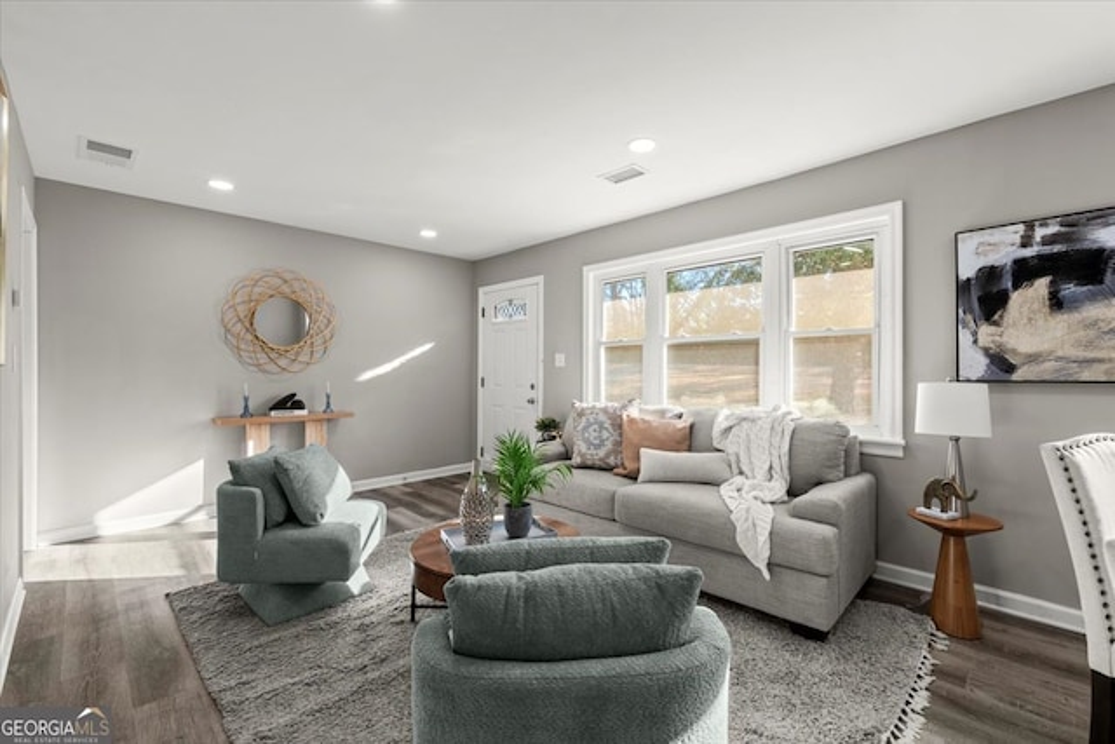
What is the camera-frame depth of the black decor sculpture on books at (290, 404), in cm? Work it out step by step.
Edges: (267, 410), (307, 408)
Actual size across the line of sight ≈ 34.7 cm
Apparent size = √((307 - 267)² + (410 - 408)²) = 40 px
Focal length ≈ 540 px
Distance from the camera = focal length · actual size / apparent size = 540 · 34.7 / 40 = 468.4 cm
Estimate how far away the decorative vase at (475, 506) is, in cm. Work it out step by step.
Edges: (477, 458), (477, 545)
Actual size across the line of sight ≈ 39.8 cm
Apparent size = 545 - 458 = 87 px
Distance from the camera = focal length · actual size / apparent size = 540 · 39.8 / 87 = 247.0 cm
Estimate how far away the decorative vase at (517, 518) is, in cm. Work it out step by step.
Edges: (518, 503), (518, 539)
Actual size across the line of sight ≈ 16.5 cm
Apparent size = 539 - 503 = 36 px
Distance from the camera = focal length · actual size / apparent size = 540 · 16.5 / 36 = 247.5 cm
